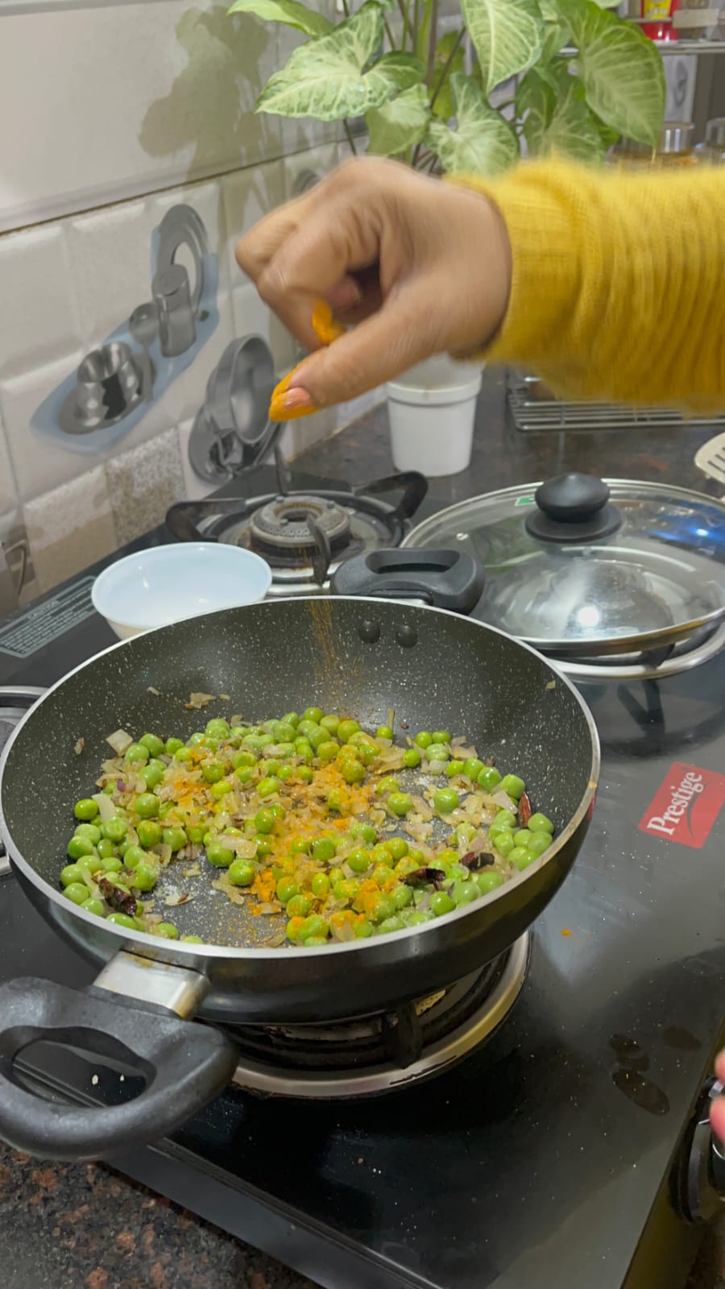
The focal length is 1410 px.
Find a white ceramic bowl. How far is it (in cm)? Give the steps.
Location: (177, 584)
Endpoints: (93, 601), (268, 567)
Apparent size = √((268 − 93)² + (601 − 567)²) = 178 px
Actual size ≈ 11.3 cm
Depth = focal length × actual size / apparent size = 1410 × 11.3 / 178 = 89.5 cm
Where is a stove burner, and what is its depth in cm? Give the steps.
Location: (382, 1038)
Endpoints: (238, 1084), (516, 996)
Apparent size = √((516 − 238)² + (1084 − 996)²) = 292 px
Actual size ≈ 13.2 cm
Depth = focal length × actual size / apparent size = 1410 × 13.2 / 292 = 63.7 cm
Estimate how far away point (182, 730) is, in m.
0.798
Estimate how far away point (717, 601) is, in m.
0.833
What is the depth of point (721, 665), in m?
0.845
